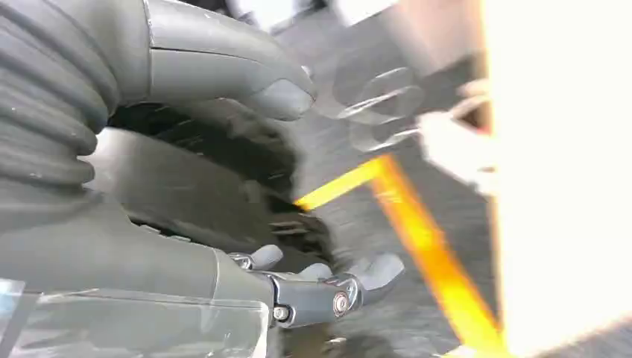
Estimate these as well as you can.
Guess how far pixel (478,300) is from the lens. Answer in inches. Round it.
25 in or so.
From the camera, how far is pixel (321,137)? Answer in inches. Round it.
47 in from the camera.
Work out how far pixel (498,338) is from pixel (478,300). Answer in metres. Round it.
Somewhere around 0.07 m.
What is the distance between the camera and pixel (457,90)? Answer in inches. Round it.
41 in or so.
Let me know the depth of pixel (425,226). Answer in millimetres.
The camera is 778 mm from pixel (425,226).
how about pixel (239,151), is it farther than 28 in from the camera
No
